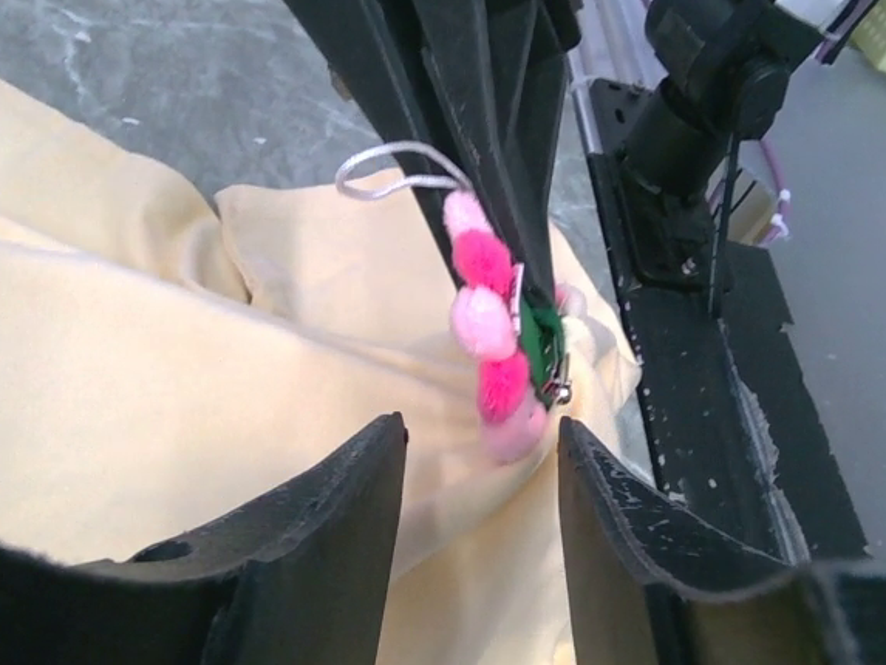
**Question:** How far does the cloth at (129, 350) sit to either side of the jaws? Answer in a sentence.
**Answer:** With respect to the gripper tips, the lateral displacement of the cloth is 15.6 cm left.

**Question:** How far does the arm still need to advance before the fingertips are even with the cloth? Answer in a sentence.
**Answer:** The forward distance from the fingertips along the gripper's axis to the cloth is 9.7 cm.

